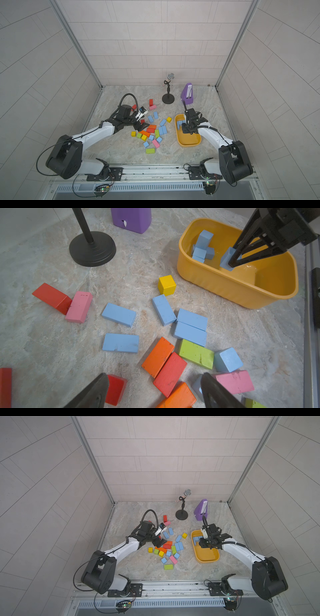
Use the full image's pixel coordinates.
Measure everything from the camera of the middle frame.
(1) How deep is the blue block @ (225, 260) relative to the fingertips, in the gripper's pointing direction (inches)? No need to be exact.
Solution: The blue block @ (225, 260) lies ahead of the gripper tips, along the gripper axis, by 8in.
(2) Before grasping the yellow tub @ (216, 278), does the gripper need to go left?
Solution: nope
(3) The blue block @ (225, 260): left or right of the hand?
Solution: Compared with the jaws, the blue block @ (225, 260) is off to the right.
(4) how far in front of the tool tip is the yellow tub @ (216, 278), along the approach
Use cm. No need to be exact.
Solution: Along the gripper's pointing direction, the yellow tub @ (216, 278) lies ahead of the fingertips by 16cm.
